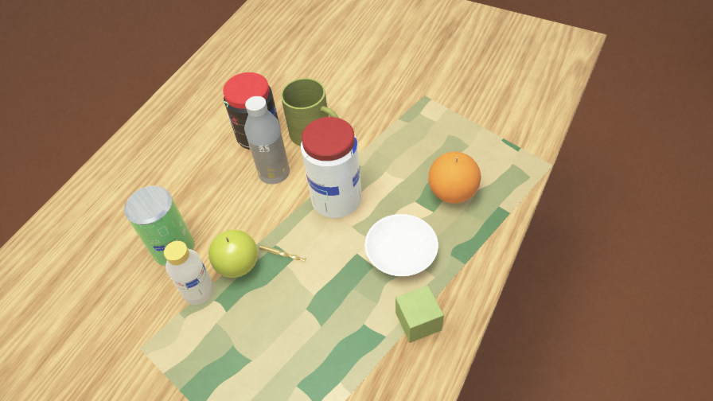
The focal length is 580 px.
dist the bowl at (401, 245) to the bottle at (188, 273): 31.1 centimetres.
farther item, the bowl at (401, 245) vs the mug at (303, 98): The mug.
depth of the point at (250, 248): 83.7 centimetres.
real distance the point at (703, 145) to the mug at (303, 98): 157.2 centimetres.
